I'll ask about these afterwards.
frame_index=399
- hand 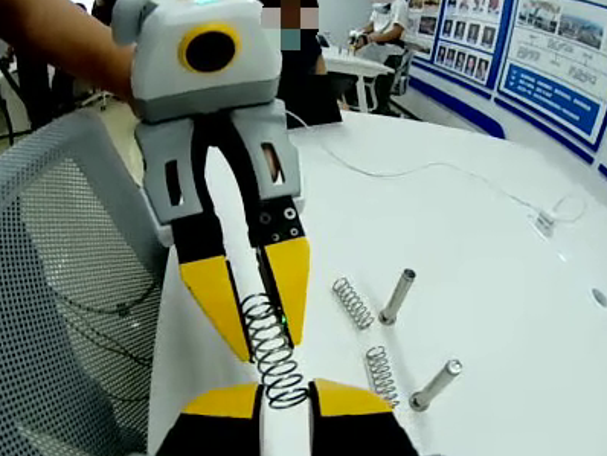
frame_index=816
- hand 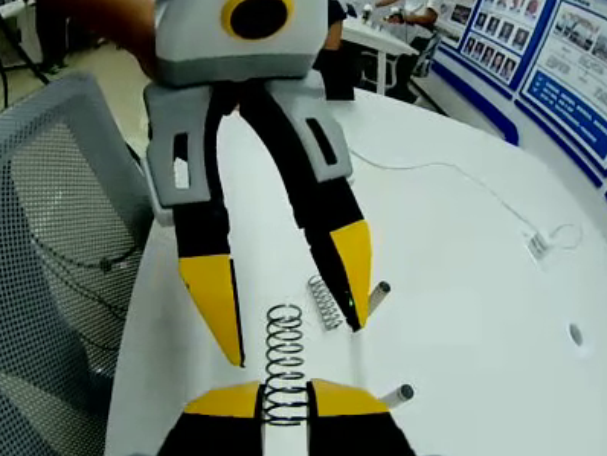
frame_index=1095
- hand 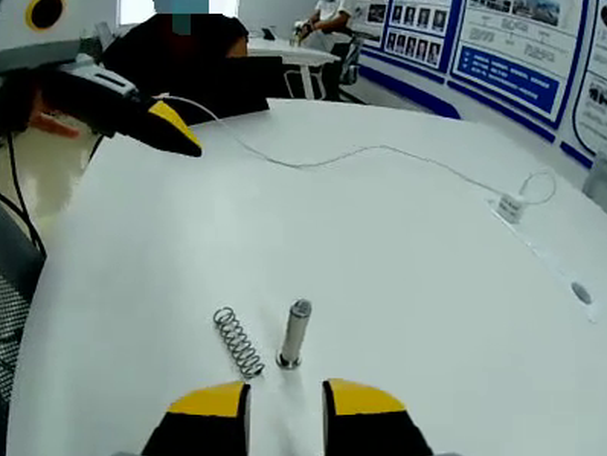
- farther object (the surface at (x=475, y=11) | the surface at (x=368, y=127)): the surface at (x=475, y=11)
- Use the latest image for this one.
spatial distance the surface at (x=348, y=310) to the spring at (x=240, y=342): 3.6 inches
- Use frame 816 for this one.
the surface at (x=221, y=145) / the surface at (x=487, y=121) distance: 122.6 inches
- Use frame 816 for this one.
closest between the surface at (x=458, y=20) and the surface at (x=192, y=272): the surface at (x=192, y=272)
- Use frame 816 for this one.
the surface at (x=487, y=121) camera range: 105.5 inches
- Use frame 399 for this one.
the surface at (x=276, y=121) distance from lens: 6.6 inches
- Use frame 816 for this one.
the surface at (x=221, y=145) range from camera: 16.9 inches
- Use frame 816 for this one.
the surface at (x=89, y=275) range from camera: 9.8 inches
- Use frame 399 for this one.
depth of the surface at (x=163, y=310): 9.8 inches
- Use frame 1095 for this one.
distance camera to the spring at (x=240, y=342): 7.8 inches
